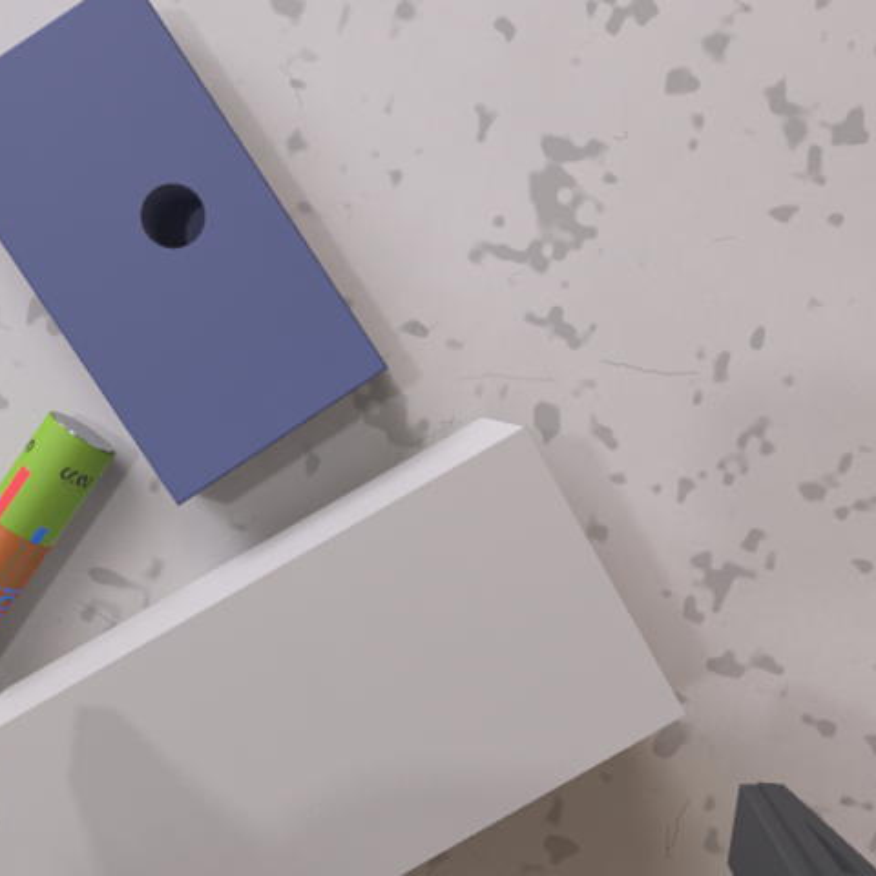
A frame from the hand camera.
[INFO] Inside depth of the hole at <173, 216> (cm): 1.5 centimeters
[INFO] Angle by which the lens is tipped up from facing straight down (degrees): 6 deg
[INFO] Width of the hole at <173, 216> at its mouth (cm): 1.1 centimeters
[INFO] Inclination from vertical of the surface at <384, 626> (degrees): 90 deg
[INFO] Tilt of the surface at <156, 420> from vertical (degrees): 90 deg
